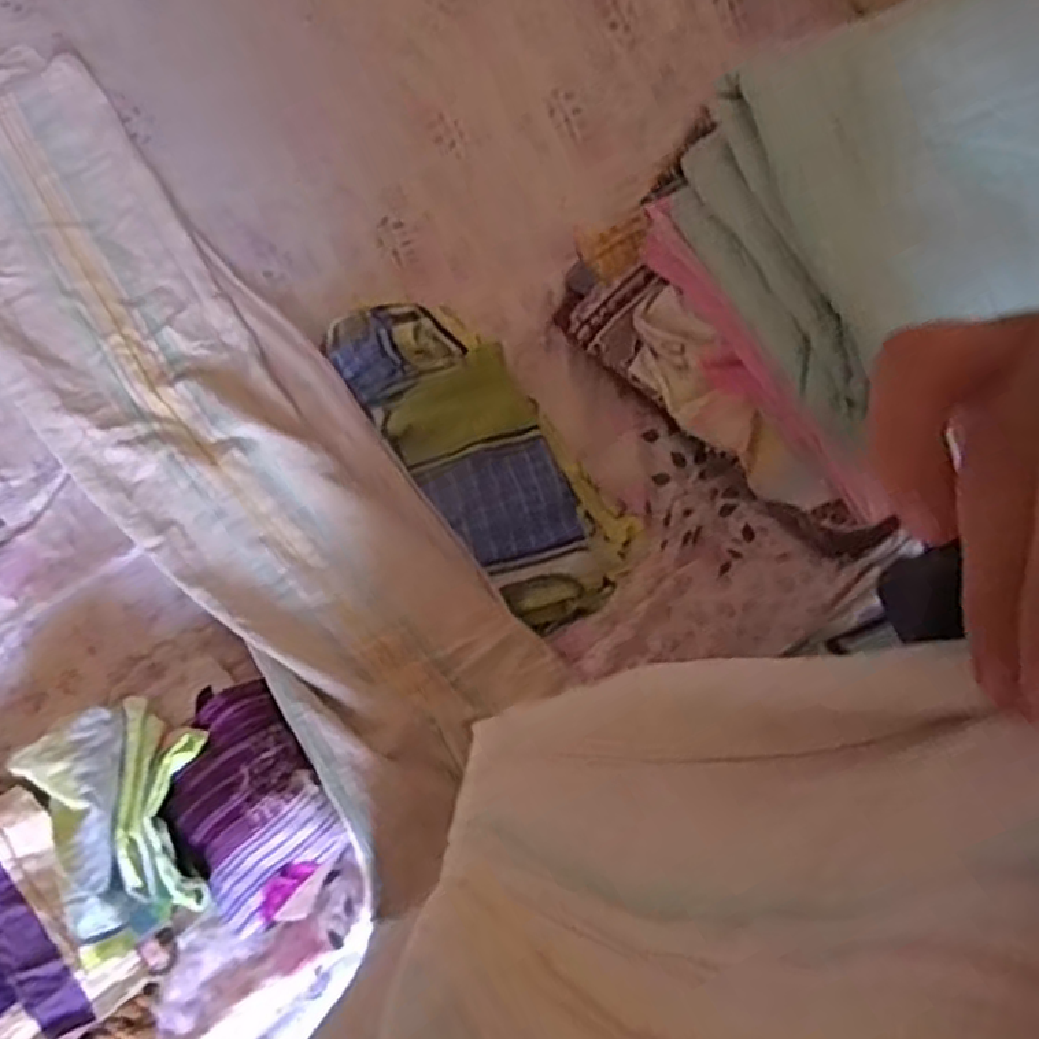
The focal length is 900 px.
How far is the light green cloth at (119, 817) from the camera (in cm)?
83.3
